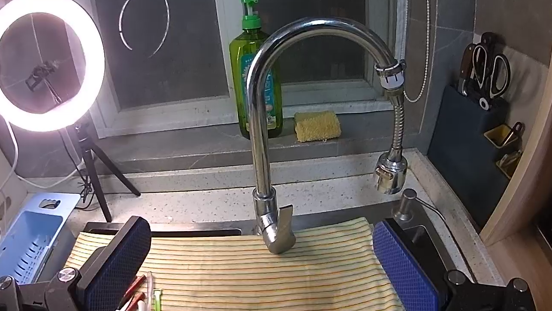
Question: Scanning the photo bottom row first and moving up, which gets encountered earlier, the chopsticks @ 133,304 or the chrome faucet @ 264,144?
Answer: The chopsticks.

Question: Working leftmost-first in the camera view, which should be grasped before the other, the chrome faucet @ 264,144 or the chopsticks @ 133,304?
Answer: The chopsticks.

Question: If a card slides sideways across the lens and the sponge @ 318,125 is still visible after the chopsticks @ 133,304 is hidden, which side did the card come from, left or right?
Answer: Left.

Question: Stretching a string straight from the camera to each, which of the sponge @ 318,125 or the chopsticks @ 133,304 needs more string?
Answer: The sponge.

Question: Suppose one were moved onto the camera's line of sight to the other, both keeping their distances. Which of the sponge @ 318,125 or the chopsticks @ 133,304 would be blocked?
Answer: The sponge.

